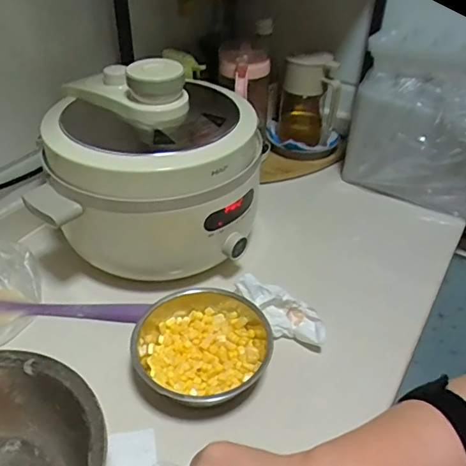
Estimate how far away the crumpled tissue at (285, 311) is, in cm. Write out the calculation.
Edge pixels: (235, 285), (324, 342)
Physical size: about 12.3 cm
Apparent size = sqrt((324 - 235)^2 + (342 - 285)^2) = 106 px
Focal length: about 470 px
Distance from the camera = focal length * physical size / apparent size = 470 * 12.3 / 106 = 54.5 cm
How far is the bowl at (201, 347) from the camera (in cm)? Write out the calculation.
Edge pixels: (129, 347), (273, 347)
Physical size: about 15.3 cm
Apparent size = 273 - 129 = 144 px
Distance from the camera = focal length * physical size / apparent size = 470 * 15.3 / 144 = 49.9 cm
